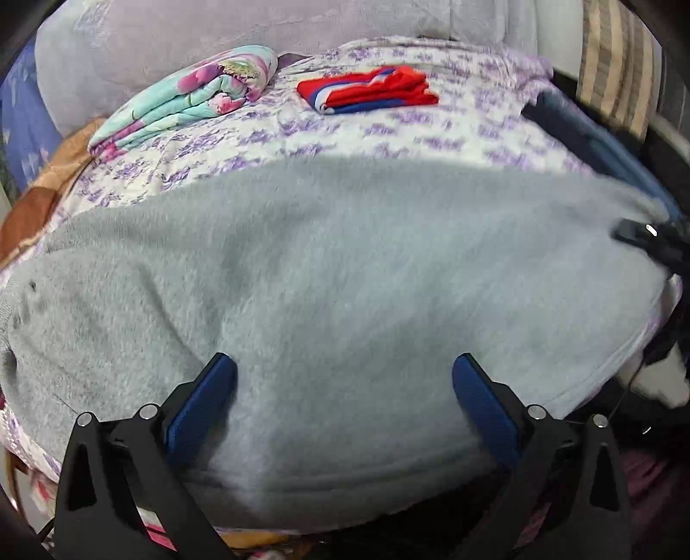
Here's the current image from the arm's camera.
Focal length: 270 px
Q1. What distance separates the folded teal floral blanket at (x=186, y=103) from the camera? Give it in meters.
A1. The folded teal floral blanket at (x=186, y=103) sits about 0.359 m away.

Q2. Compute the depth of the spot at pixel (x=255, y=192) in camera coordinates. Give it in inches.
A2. Around 6.1 in.

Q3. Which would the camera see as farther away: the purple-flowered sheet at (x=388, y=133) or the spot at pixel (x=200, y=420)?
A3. The purple-flowered sheet at (x=388, y=133), it's more distant.

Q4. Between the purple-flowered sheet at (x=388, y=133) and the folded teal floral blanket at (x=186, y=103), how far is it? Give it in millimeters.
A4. Roughly 406 mm.

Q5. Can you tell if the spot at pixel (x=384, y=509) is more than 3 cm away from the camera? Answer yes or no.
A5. Yes.

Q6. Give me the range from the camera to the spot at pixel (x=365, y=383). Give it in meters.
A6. 0.103 m, roughly.

